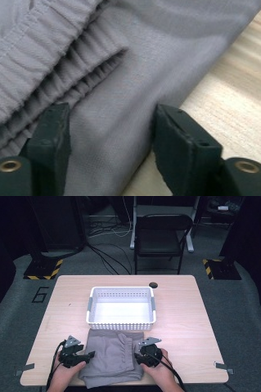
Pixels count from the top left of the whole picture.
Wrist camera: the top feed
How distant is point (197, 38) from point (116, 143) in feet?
0.22

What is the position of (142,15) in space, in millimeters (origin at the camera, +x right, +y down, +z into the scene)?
(5, -43, 135)

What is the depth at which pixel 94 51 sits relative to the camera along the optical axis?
109 millimetres

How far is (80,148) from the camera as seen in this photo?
0.09m

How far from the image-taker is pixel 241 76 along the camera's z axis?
13.2cm

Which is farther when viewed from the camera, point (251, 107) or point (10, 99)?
point (251, 107)

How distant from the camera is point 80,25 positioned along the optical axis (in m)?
0.10

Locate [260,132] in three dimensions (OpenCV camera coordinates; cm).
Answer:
(5.6, 1.6, 12.0)

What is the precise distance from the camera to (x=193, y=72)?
0.389ft

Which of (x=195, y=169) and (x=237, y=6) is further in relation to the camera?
(x=237, y=6)

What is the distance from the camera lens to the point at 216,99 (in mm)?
126

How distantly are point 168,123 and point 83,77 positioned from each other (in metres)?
0.05

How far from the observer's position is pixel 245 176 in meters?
0.07

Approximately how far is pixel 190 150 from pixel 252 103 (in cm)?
6.9

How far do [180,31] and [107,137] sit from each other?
70 mm

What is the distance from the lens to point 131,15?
0.13m

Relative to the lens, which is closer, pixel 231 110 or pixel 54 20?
pixel 54 20
